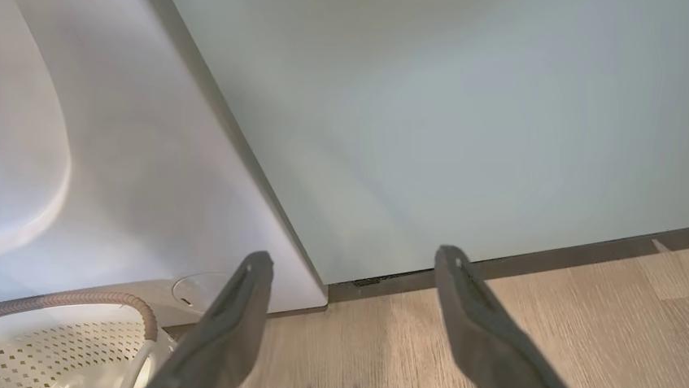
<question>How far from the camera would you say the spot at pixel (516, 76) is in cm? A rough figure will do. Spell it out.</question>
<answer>twenty-six centimetres</answer>
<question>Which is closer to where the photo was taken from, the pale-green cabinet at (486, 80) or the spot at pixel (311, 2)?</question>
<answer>the spot at pixel (311, 2)</answer>
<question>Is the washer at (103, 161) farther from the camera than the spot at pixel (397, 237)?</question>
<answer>no</answer>
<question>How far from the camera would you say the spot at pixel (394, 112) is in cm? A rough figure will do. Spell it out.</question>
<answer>twenty-eight centimetres</answer>
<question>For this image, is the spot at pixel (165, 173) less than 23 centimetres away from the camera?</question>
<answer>no</answer>
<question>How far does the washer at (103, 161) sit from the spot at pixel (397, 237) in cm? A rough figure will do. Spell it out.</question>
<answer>twenty-six centimetres</answer>
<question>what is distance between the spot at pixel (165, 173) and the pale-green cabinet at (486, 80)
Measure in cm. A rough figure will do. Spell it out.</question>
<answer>twenty-four centimetres</answer>
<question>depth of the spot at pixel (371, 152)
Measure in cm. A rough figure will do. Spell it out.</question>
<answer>thirty centimetres</answer>
